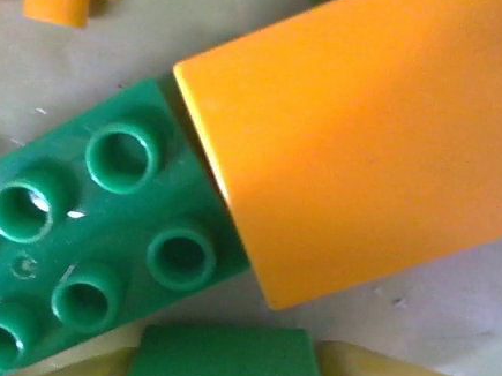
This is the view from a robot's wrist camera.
Putting the yellow-orange lego at 389,130 and the green lego at 99,224 in a lunchbox without changing their sideways order in the image, on which side does the green lego at 99,224 end up: left or right?
Answer: Left
Plotting raw top-origin pixel (x, y) centers on a standard y-up chart, which point sits nearer the chart's top, the green lego at 99,224 or the yellow-orange lego at 389,130?
Answer: The green lego
Moving a pointer rightward across the image, is the green lego at 99,224 reached after the yellow-orange lego at 389,130?
Answer: No
